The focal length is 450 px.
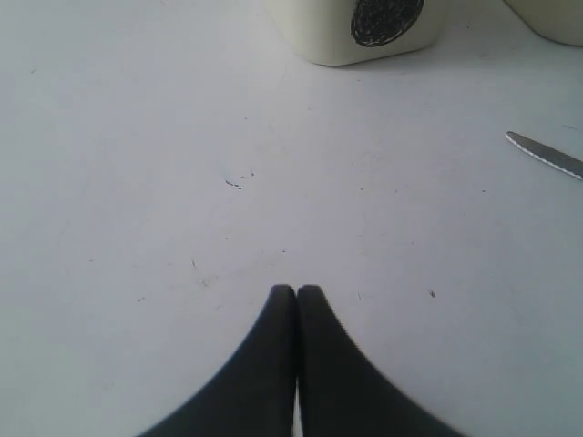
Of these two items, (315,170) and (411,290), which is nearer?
(411,290)

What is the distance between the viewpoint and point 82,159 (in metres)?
0.38

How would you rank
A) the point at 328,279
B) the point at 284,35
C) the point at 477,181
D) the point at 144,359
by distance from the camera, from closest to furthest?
the point at 144,359 → the point at 328,279 → the point at 477,181 → the point at 284,35

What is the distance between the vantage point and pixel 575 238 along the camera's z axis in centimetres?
30.7

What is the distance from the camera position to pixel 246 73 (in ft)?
1.53

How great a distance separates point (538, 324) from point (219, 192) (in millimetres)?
228

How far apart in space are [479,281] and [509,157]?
0.14 metres

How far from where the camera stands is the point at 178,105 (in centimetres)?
43.0

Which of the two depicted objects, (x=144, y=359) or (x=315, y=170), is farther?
(x=315, y=170)

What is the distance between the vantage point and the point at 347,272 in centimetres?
28.7

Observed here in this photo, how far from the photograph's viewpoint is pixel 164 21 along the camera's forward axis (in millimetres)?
546

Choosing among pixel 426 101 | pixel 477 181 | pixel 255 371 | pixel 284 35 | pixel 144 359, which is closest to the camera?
pixel 255 371

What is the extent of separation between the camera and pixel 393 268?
28.9 centimetres

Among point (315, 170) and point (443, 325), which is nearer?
point (443, 325)

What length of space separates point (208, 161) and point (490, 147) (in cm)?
23.6

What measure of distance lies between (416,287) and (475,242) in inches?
2.34

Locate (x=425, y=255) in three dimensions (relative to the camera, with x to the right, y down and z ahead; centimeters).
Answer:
(9.0, 3.8, 29.6)

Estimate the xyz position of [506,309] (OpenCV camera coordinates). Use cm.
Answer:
(12.7, 6.5, 26.5)

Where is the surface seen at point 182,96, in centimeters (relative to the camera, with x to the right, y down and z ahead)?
(-10.5, -9.9, 43.9)

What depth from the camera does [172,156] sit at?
1.236 feet

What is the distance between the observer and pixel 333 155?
0.37 m

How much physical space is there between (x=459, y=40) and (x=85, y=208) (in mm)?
425

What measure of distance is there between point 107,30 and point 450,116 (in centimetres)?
40.0
